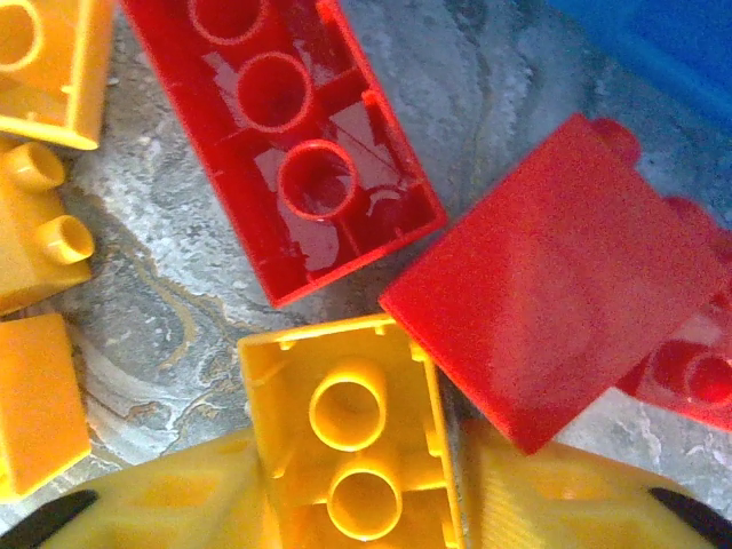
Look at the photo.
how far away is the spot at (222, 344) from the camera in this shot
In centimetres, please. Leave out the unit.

9.8

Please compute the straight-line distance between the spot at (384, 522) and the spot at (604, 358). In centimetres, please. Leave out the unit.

4.8

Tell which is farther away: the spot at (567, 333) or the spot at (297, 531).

spot at (297, 531)

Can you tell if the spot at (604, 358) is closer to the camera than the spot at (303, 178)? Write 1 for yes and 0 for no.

1

